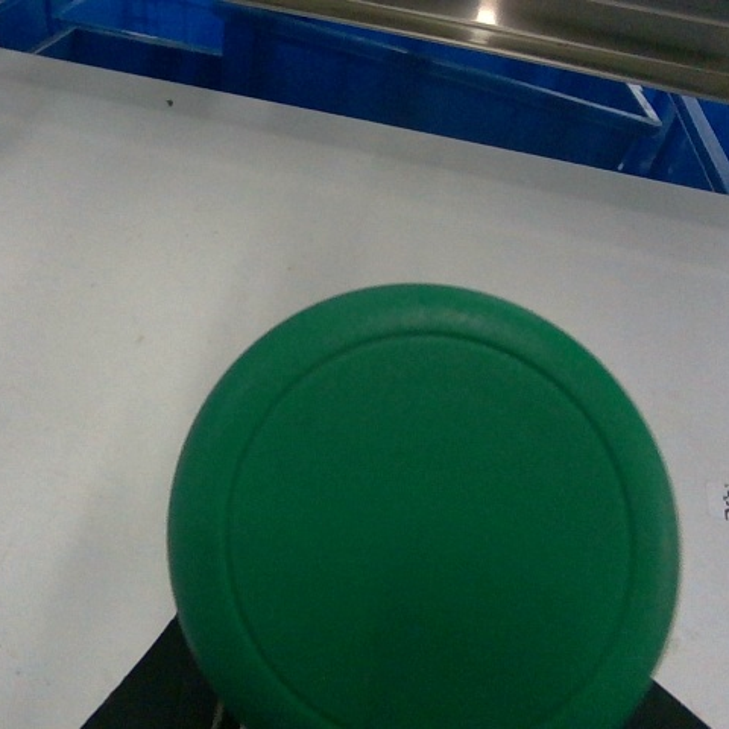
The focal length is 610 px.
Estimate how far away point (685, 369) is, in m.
0.33
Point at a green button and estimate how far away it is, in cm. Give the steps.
Position in the image: (424, 524)
Edge pixels: (169, 506), (675, 506)
Span in the image = 675 - 169 = 506 px
True span ≈ 5.8 cm
Depth = focal length × true span / span in the image = 610 × 5.8 / 506 = 7.0 cm
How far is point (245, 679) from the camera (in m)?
0.06
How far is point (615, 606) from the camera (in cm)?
6.4
